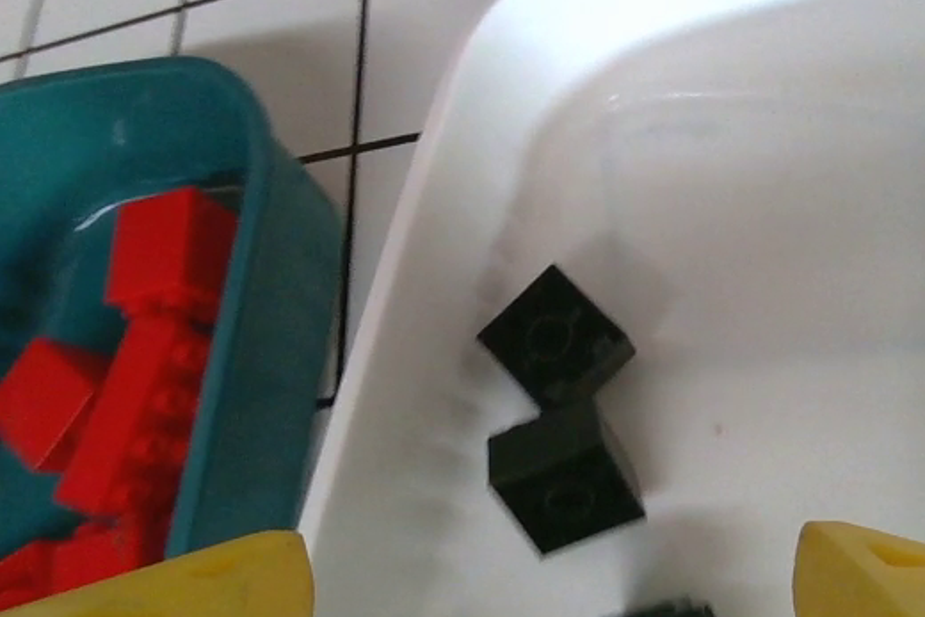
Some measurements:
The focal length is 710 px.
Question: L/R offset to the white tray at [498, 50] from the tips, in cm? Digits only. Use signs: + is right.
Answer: -1.2

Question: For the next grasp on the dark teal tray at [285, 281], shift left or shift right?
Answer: left

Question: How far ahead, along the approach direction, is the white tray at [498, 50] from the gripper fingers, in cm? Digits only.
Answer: 13.9

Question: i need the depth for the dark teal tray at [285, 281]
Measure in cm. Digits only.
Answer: 21.0

